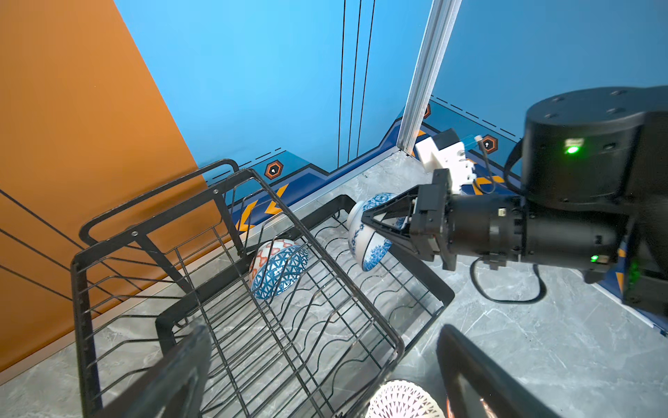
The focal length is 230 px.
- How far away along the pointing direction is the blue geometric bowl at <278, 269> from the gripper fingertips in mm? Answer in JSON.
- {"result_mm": 240}
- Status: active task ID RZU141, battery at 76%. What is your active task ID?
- My active task ID is RZU141.
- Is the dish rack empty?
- No, it isn't.
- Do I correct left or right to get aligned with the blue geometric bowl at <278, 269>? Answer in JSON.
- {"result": "left"}
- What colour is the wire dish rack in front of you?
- Black
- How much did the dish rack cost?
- I can't tell from the photo.
